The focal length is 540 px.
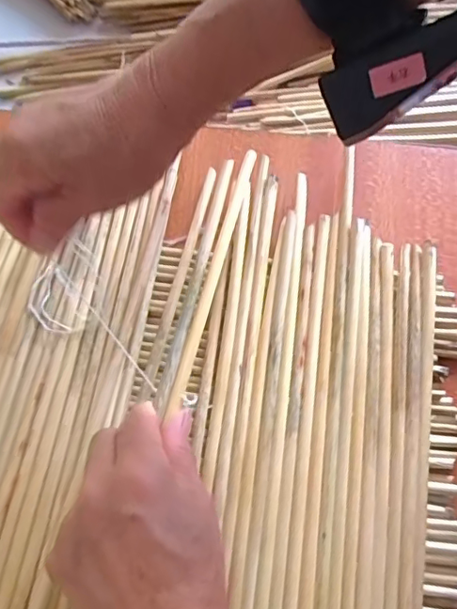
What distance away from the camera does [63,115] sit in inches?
11.12

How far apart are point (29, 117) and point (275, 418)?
0.727 feet

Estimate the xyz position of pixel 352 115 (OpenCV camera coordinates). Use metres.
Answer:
(0.058, -0.087, 0.254)

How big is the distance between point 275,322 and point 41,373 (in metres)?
0.163

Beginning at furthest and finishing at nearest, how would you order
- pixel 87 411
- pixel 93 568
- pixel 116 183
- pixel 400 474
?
1. pixel 87 411
2. pixel 400 474
3. pixel 116 183
4. pixel 93 568

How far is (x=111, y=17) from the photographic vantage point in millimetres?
818

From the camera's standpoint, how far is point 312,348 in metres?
0.374

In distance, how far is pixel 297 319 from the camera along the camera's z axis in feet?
1.253

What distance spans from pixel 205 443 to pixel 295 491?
67mm

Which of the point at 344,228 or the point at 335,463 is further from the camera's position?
the point at 344,228

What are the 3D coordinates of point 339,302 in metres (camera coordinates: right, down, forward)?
(0.079, -0.001, 0.381)

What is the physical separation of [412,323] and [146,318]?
0.186 metres

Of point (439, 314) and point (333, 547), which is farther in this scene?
point (439, 314)

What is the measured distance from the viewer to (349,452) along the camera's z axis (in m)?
0.341

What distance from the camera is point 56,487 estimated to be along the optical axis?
0.352 metres

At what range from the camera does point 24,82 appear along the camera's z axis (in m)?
0.787

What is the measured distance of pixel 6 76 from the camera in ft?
2.632

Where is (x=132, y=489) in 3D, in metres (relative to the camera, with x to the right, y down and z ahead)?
(-0.045, 0.088, 0.257)

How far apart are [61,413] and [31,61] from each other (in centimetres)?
61.4

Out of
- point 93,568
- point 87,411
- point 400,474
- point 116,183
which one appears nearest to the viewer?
point 93,568

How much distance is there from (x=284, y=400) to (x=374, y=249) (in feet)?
0.432

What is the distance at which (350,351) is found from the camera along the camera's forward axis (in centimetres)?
36.5

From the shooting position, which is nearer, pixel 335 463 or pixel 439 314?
pixel 335 463
